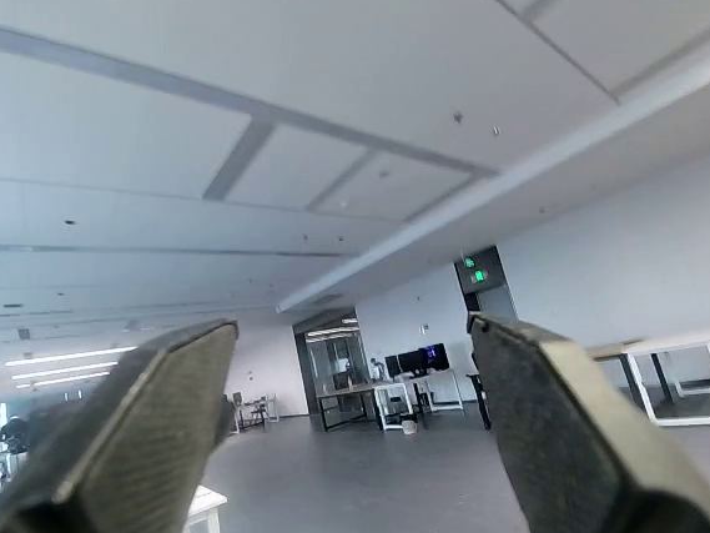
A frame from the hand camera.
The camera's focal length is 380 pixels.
Please tell me the depth of point (559, 396) as seen from the camera. Report lengths in cm. A rough figure will do. Don't use digits. -> Six centimetres
Does point (135, 1) fall at a range of less than 180 centimetres from the camera? Yes or no? -> Yes
Camera distance of point (575, 372), in cm? A rough figure will do. Don't use digits. -> Six centimetres
